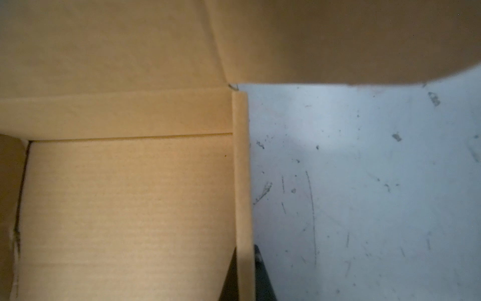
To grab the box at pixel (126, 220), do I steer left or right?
Left.
